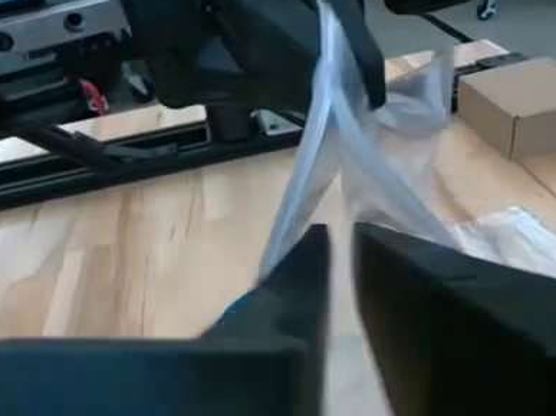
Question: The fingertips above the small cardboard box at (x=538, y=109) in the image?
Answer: no

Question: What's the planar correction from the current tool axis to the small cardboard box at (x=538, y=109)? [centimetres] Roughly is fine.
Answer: 22 cm right, 5 cm down

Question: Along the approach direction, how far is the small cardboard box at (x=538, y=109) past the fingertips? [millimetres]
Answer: approx. 331 mm

